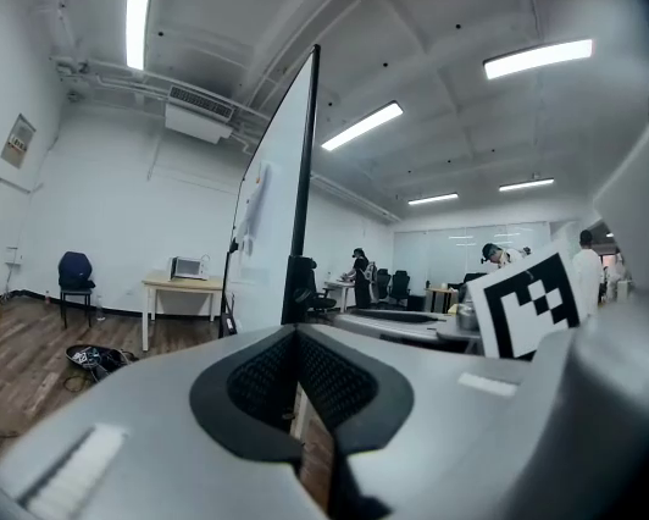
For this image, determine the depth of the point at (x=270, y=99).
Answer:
I'd estimate 2.083 metres.
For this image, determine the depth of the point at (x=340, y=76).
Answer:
I'd estimate 1.762 metres.
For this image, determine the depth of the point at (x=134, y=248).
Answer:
I'd estimate 1.687 metres.
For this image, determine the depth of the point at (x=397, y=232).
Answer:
I'd estimate 5.569 metres.
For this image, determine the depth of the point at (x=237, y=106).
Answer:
I'd estimate 1.697 metres.
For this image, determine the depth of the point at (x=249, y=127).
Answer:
I'd estimate 2.147 metres.
